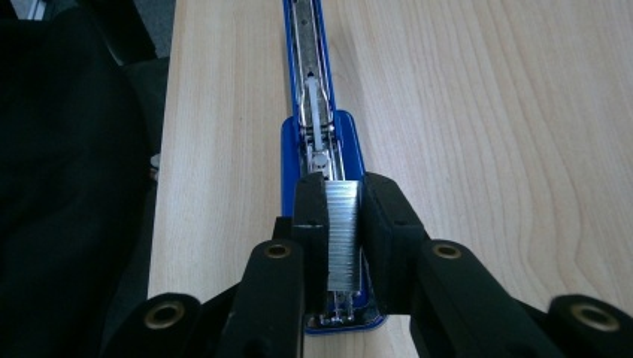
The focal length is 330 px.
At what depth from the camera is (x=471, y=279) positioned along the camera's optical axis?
0.061 m

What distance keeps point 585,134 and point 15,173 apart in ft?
1.298

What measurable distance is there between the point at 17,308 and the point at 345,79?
10.32 inches

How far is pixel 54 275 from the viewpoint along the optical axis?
0.218m

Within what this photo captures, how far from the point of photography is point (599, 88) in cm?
21.5

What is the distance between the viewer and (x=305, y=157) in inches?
7.55

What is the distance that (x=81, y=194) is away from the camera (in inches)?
9.42

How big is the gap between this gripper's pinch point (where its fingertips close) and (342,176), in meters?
0.074

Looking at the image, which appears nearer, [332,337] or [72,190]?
[332,337]

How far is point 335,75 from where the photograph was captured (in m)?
0.237

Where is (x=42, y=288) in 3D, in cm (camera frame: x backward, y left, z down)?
(-21.3, 18.1, 7.3)

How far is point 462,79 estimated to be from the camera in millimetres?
227

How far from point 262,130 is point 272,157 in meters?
0.022

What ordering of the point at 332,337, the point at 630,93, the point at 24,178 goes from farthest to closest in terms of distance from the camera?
the point at 24,178 → the point at 630,93 → the point at 332,337

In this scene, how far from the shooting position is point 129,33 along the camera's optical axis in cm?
44.1

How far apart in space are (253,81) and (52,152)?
163mm

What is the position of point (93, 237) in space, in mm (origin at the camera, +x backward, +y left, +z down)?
(-236, 163, 43)

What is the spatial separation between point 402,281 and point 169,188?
18.7cm

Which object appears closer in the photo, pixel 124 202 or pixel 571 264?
pixel 571 264

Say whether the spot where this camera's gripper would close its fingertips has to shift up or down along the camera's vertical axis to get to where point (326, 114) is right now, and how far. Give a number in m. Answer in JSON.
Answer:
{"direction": "up", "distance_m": 0.044}

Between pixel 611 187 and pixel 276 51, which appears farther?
pixel 276 51

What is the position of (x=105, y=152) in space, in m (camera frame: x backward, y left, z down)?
(-0.261, 0.170, -0.021)

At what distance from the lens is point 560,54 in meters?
0.226

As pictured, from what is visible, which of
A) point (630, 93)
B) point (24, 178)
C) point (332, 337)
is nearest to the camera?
point (332, 337)

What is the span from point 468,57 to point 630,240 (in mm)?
149

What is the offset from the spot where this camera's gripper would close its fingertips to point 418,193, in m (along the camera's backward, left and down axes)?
(-0.090, -0.055, 0.003)

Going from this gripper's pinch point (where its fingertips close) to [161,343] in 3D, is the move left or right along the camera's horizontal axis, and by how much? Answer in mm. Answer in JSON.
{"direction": "left", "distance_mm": 33}
